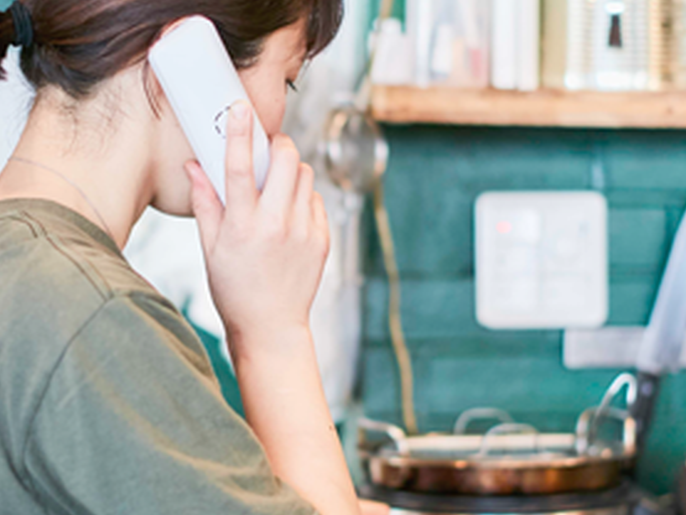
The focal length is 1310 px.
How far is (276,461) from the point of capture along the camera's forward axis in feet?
2.65

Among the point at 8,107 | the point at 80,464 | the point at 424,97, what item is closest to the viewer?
the point at 80,464

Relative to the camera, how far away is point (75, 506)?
717 mm

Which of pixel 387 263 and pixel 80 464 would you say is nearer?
pixel 80 464

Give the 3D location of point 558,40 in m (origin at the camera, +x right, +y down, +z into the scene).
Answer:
(0.25, -0.25, 1.52)

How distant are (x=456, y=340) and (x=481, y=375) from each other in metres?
0.05

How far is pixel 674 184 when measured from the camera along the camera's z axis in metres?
1.67

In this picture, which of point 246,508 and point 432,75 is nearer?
point 246,508

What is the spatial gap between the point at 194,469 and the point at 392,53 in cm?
88

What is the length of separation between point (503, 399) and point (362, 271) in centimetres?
24

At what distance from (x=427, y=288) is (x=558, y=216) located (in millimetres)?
184

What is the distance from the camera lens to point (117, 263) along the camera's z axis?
0.76 metres

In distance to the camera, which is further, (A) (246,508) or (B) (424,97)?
(B) (424,97)

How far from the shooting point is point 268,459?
789 mm

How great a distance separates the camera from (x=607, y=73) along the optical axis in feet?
4.95

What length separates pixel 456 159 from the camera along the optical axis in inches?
63.6

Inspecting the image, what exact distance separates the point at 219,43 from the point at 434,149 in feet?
2.77

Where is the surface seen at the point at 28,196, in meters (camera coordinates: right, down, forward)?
(-0.20, -0.04, 0.80)

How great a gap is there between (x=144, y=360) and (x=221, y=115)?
0.58ft

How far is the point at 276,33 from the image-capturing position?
84 cm

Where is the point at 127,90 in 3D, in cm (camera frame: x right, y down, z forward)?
(-14, -10, 81)

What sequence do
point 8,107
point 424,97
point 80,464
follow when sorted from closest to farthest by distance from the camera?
point 80,464
point 424,97
point 8,107

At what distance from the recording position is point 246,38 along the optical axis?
820 millimetres
